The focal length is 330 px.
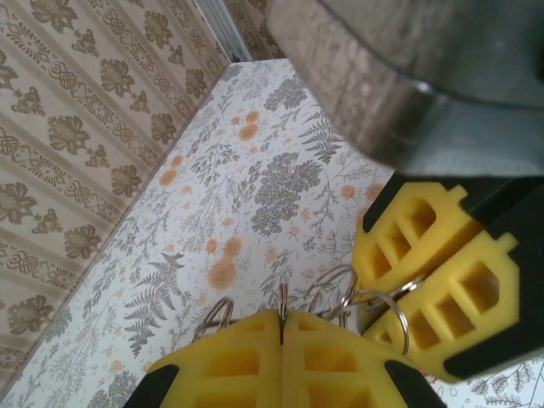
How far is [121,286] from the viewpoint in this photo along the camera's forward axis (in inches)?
21.29

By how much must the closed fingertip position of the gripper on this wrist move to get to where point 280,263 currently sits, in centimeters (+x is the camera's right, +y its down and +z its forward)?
(0.6, 4.5, 35.4)

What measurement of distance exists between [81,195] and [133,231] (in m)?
0.116

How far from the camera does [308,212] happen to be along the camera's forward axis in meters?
0.475

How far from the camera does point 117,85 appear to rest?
2.040 feet

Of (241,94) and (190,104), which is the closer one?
(241,94)

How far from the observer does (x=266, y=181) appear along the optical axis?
0.541m

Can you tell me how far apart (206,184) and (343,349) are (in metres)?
0.546

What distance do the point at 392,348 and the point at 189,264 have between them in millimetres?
440

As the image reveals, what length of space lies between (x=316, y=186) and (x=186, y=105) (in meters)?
0.426

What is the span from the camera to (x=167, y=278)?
0.511 meters

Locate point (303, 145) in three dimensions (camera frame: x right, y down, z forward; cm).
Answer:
(4.7, -9.8, 55.3)

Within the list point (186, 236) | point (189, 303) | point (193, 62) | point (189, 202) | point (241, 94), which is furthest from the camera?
point (193, 62)

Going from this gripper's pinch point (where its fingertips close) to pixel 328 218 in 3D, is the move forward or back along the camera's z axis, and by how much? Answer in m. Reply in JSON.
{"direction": "forward", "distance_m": 0.363}

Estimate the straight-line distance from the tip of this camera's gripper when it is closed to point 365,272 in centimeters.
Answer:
3.9

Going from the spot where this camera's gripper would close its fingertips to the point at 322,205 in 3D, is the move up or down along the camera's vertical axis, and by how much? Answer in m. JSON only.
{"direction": "up", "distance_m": 0.033}

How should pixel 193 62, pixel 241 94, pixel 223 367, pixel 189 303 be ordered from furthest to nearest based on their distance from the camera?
pixel 193 62, pixel 241 94, pixel 189 303, pixel 223 367

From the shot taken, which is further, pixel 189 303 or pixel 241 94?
pixel 241 94

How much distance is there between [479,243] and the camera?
8.1 centimetres

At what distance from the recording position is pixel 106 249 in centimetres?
60.7

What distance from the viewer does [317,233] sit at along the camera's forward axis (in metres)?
0.451

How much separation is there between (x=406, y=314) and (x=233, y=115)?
63.2cm

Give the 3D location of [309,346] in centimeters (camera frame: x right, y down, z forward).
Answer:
(0.8, 3.1, 7.1)

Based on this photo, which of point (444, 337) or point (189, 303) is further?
point (189, 303)

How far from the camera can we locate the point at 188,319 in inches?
17.95

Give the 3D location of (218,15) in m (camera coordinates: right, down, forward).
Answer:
(-0.132, -0.437, 0.760)

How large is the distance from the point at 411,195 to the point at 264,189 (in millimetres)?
438
